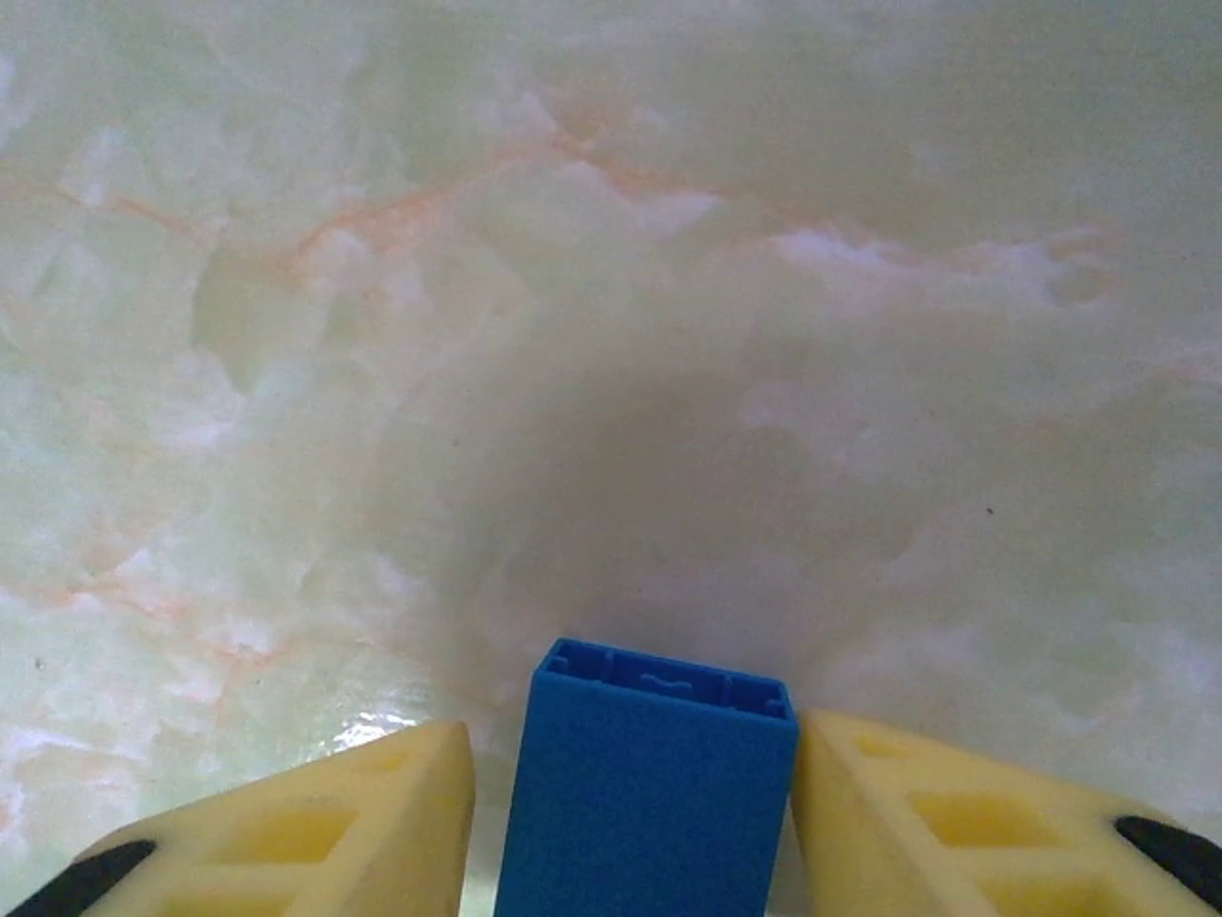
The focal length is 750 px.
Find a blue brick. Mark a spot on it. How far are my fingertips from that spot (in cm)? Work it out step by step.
Where the fingertips would meet: at (630, 751), depth ≈ 9.3 cm
Blue brick: at (655, 765), depth ≈ 8.5 cm
Forward = object depth - fingertip depth = 8.5 - 9.3 = -0.8 cm
Right of the fingertips ≈ 0.3 cm
Down from the fingertips ≈ -0.1 cm
Distance = sqrt(forward^2 + right^2 + down^2) = sqrt((-0.8)^2 + 0.3^2 + (-0.1)^2) = 0.9 cm
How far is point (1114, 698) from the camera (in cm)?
9.4
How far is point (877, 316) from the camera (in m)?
0.096
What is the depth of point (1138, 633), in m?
0.094
